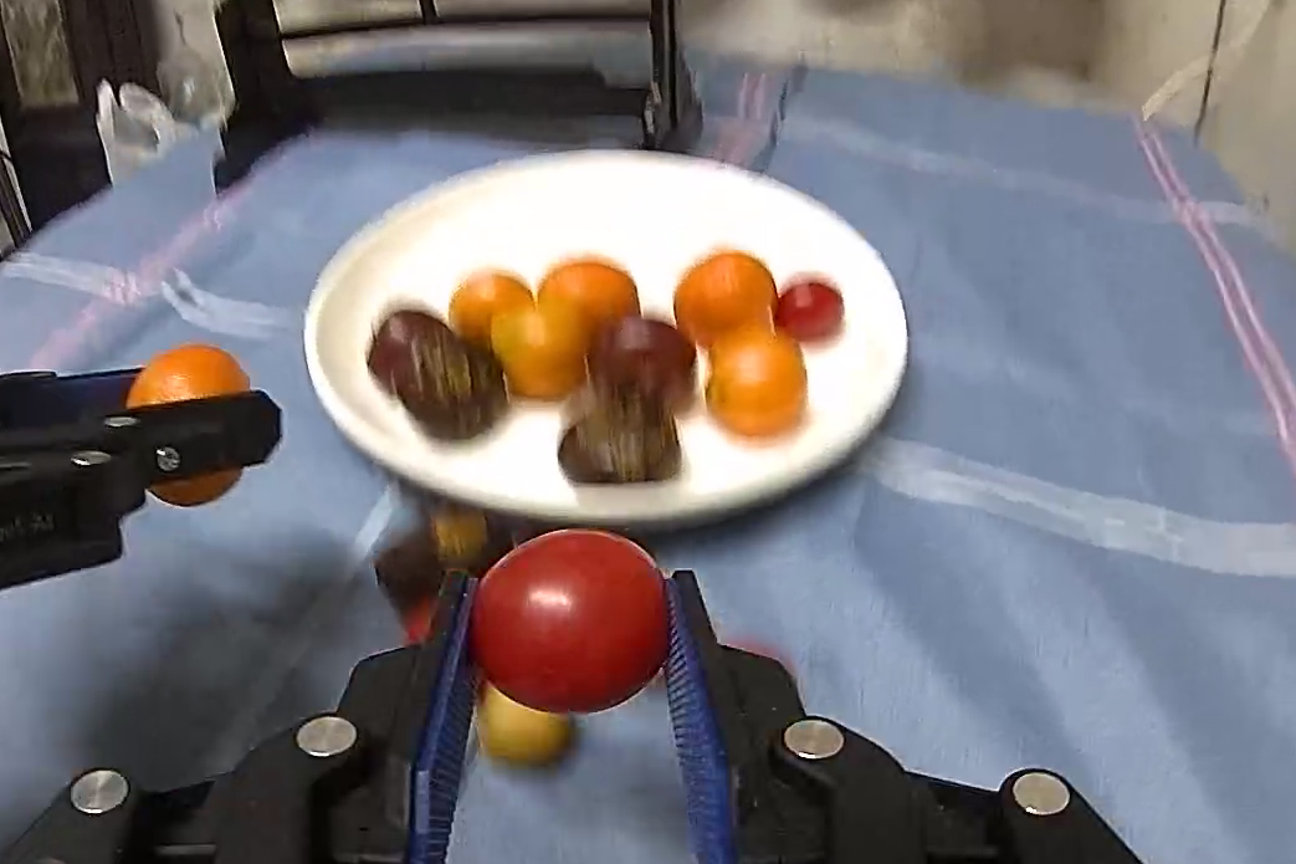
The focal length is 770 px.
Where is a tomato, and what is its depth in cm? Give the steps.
Position in the image: (570, 611)
Edge pixels: (471, 621), (666, 621)
Size in the image = 666 - 471 = 195 px
Actual size: about 2.9 cm
Distance = focal length * actual size / size in the image = 770 * 2.9 / 195 = 11.5 cm
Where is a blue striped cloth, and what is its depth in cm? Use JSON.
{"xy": [1123, 543], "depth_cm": 22.9}
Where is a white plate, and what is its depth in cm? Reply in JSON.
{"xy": [654, 213], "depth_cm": 40.6}
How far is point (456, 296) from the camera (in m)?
0.324
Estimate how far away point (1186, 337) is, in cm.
30.8
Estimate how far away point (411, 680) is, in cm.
8.9
